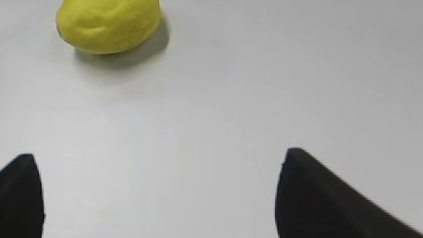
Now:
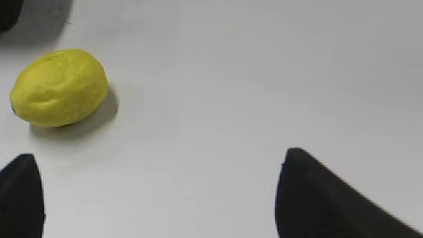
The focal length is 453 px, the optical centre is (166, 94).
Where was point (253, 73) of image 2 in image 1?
[324, 17]
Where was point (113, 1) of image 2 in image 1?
out of view
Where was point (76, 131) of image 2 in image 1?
[122, 61]
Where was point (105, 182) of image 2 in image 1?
[147, 120]
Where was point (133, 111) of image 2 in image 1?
[185, 46]
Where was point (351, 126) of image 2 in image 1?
out of view
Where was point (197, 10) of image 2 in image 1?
out of view
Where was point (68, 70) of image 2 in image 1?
out of view
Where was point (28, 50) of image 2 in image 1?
out of view
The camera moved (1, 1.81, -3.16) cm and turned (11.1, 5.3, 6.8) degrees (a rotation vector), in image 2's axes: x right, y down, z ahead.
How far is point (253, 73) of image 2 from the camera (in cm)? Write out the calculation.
Match in image 1: (324, 17)
Lens distortion: small
Corrected for the turn = (324, 17) rotated by (-11.1, -5.3, -6.8) degrees = (271, 91)
Disparity in x = 271 - 253 = 18 px
Pixels from centre = 271 - 166 = 105 px
Depth = (focal length * move right - pixels from centre * move ahead) / disparity = (453 * 1 - 105 * (-3.16)) / 18 = (453 - (-331.8)) / 18 = 784.8 / 18 = 43.6 cm
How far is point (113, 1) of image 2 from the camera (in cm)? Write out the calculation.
Match in image 1: out of view, so can't triangulate
Depth by eye ~ 49.7 cm
